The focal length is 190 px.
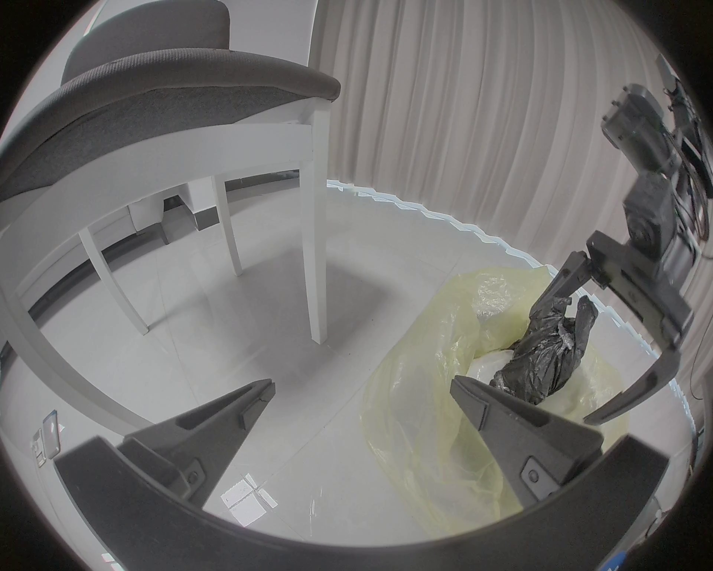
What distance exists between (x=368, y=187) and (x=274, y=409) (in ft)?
5.252

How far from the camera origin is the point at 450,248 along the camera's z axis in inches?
34.17

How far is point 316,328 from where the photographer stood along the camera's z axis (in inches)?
14.96

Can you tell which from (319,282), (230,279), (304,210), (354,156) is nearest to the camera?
(304,210)

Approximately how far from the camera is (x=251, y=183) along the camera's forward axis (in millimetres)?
1502

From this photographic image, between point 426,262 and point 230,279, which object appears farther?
point 426,262

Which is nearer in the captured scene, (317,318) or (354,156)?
(317,318)

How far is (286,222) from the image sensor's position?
2.987ft

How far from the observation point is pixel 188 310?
431 mm

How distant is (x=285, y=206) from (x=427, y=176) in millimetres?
965

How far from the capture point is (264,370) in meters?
0.353

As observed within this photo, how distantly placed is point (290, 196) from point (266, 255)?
825 millimetres

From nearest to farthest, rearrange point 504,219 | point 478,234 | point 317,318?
point 317,318, point 504,219, point 478,234

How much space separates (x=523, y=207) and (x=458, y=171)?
455 millimetres

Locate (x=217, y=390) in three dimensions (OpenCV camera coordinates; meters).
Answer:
(-0.279, 0.204, 0.300)

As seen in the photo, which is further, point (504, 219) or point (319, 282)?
point (504, 219)

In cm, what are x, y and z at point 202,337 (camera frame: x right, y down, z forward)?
(-38.0, 12.1, 38.2)

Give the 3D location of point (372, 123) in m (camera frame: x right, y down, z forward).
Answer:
(0.111, -1.250, 1.188)

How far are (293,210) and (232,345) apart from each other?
0.881 meters

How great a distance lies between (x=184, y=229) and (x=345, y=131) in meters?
1.394

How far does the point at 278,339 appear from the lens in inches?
16.25

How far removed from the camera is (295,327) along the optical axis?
1.457ft

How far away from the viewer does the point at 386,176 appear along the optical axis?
52.82 inches
